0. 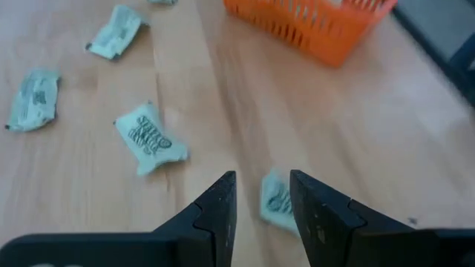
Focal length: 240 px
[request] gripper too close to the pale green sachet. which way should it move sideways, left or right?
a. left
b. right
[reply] b. right
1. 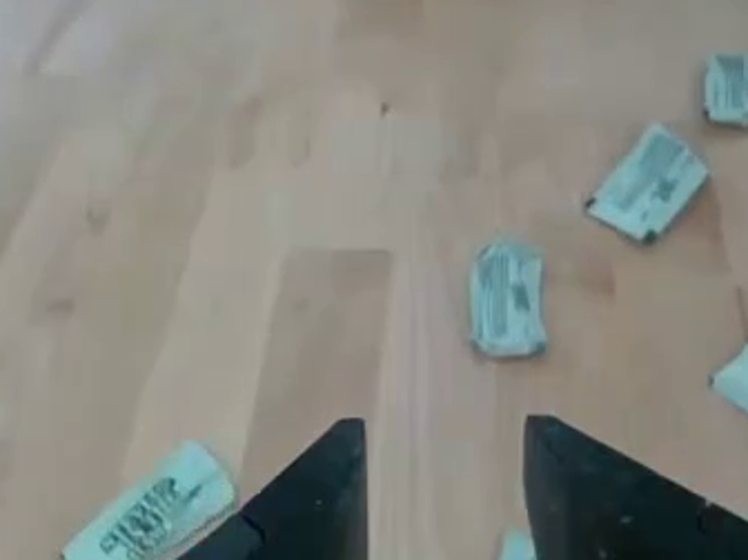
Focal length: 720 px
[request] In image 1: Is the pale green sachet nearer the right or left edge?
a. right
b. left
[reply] b. left
